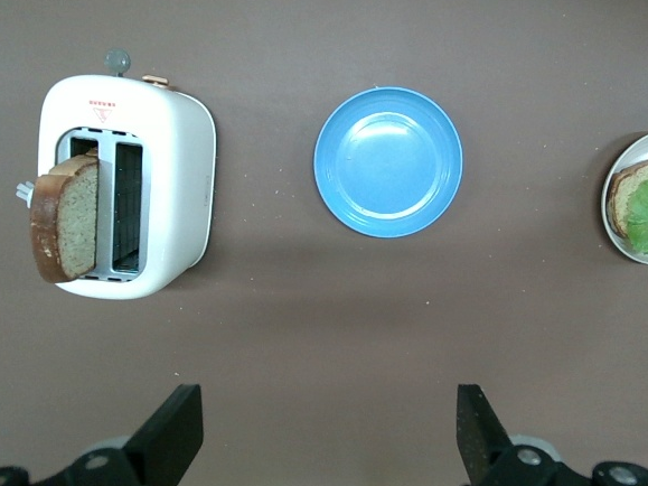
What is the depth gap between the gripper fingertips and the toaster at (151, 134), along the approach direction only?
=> 10.3 inches
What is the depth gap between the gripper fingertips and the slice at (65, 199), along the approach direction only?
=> 8.1 inches
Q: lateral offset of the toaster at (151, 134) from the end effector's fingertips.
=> 7.5 inches to the left
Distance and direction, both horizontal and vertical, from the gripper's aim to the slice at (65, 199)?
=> 9.4 inches to the left / 2.8 inches up
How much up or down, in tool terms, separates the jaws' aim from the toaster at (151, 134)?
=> 5.2 inches up
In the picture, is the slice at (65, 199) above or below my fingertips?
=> above
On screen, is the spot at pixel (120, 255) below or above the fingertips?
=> above
